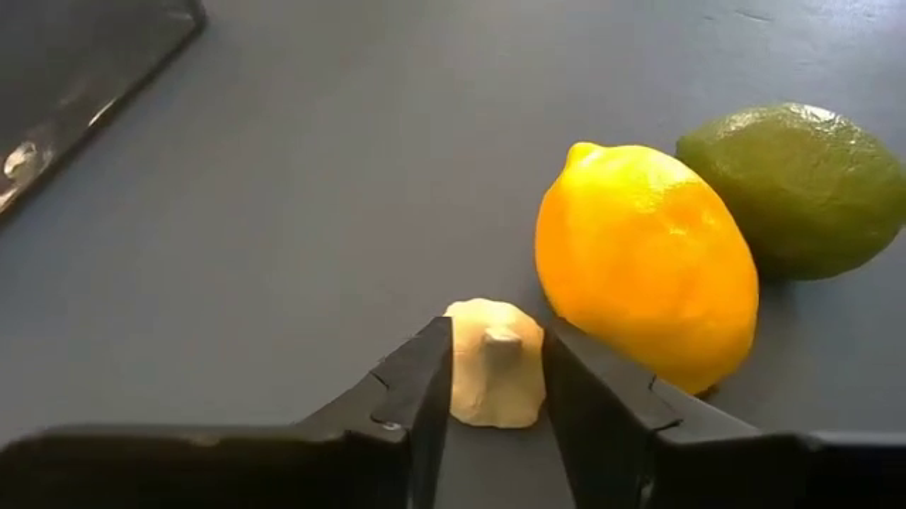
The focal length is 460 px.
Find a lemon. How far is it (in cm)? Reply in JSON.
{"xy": [649, 277], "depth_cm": 10.0}
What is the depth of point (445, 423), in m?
0.09
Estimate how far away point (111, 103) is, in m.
0.19
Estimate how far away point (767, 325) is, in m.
0.14
